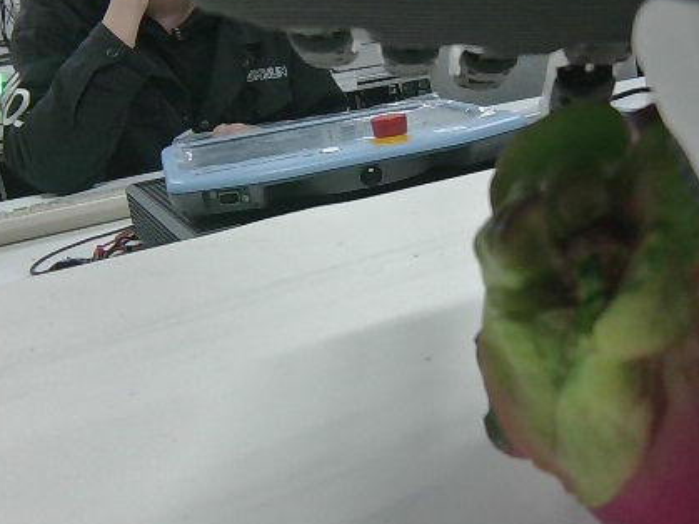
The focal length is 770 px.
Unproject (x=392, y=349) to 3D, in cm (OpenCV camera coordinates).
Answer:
(1.7, 3.4, 30.5)

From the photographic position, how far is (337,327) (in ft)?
1.089

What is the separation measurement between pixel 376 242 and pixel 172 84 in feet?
2.745

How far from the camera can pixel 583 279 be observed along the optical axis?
0.423ft

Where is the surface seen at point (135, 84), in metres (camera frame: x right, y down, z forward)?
(-0.293, -0.245, 1.077)

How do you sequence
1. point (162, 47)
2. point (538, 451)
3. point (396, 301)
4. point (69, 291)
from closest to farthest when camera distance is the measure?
point (538, 451), point (396, 301), point (69, 291), point (162, 47)

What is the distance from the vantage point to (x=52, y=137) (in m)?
1.052

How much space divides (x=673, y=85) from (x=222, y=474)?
0.650ft

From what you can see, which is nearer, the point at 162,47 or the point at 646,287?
the point at 646,287

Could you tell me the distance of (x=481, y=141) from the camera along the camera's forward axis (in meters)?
0.628

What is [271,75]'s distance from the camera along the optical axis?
49.87 inches

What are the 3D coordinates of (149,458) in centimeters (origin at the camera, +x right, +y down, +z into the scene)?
(-6.4, 6.3, 25.7)

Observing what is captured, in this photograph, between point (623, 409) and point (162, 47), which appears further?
point (162, 47)

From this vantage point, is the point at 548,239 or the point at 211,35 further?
the point at 211,35

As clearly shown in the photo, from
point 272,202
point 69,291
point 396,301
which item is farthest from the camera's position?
point 272,202

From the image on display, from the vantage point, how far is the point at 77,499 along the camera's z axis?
242mm

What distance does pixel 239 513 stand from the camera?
8.77 inches

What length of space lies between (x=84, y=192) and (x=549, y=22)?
39.60 inches

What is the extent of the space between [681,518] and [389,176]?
1.626 ft

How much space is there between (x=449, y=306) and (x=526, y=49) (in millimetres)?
245

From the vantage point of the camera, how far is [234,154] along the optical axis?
0.667 metres

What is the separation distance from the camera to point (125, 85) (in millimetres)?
1073

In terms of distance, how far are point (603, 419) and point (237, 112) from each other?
118.0 centimetres
